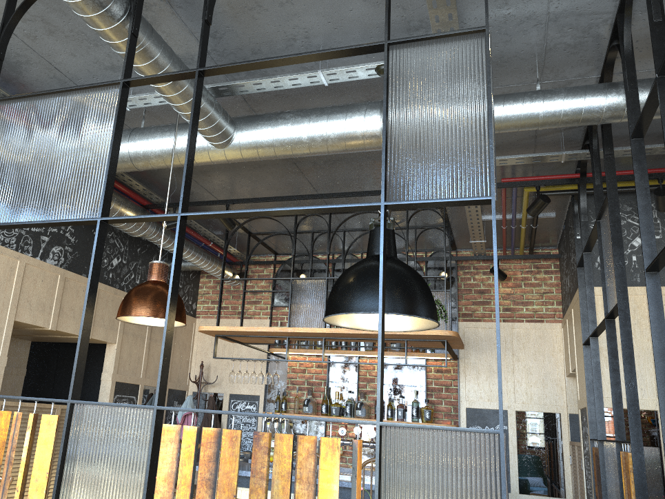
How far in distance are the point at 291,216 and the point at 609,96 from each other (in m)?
3.43

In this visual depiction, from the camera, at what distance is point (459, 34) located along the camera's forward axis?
2046mm

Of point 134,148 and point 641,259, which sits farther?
point 641,259

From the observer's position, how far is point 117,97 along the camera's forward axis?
7.80 feet

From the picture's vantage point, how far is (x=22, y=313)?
15.2ft

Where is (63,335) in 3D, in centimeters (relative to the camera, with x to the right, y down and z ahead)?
(-245, 79, 537)

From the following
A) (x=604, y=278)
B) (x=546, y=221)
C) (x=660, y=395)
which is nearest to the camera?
(x=660, y=395)

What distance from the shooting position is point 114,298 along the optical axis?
583 cm

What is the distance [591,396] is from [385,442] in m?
3.35

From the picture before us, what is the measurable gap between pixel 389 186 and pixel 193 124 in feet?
2.62

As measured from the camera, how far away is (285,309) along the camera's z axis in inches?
284

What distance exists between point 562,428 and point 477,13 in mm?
4538

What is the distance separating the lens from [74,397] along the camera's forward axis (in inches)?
81.0

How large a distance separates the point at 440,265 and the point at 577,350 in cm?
199

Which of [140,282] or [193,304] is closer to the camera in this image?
[140,282]

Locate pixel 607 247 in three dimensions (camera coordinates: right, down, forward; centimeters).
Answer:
(154, -1, 358)

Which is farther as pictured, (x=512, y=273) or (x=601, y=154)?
(x=512, y=273)

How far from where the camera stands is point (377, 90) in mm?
3642

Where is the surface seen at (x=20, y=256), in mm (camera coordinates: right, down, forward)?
(-2468, 60, 4610)

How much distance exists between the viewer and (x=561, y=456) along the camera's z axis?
608 centimetres

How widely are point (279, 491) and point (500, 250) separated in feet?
17.6

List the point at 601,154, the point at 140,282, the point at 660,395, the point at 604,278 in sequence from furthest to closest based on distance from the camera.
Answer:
1. the point at 140,282
2. the point at 601,154
3. the point at 604,278
4. the point at 660,395

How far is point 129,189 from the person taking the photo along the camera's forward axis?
512 centimetres
